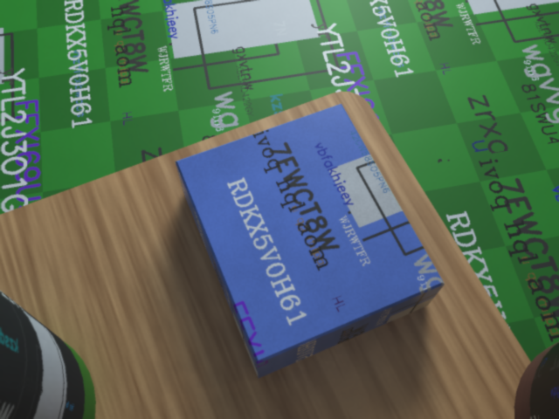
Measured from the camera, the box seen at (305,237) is 22.1 cm away.
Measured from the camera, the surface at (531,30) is 30.3 cm away.
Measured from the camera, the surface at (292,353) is 21.1 cm away.
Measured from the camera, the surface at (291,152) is 23.7 cm away.
